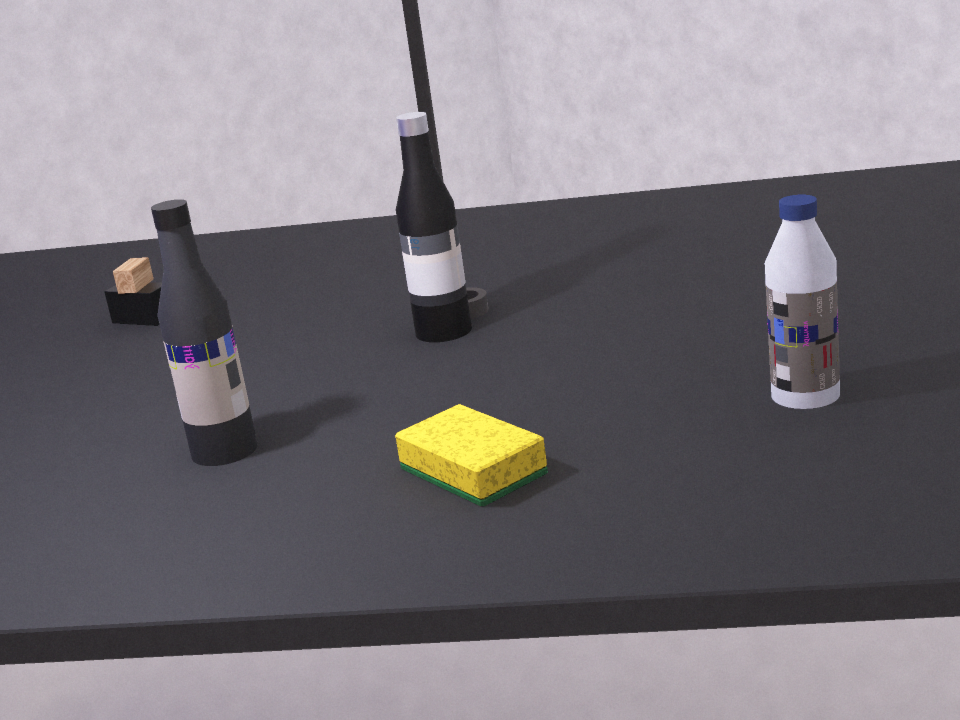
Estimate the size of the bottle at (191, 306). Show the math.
Real size ~ 23.6 cm
Edge pixels: (167, 201), (228, 463)
Size in the image = sqrt((228 - 167)**2 + (463 - 201)**2) = 269 px
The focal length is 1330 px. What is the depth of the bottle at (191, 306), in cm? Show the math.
Distance from the camera = focal length * real size / size in the image = 1330 * 23.6 / 269 = 116.7 cm
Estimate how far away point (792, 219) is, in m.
1.08
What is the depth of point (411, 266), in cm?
135.7
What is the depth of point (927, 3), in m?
3.12
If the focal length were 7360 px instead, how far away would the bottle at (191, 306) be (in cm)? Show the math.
Distance from the camera = focal length * real size / size in the image = 7360 * 23.6 / 269 = 645.7 cm
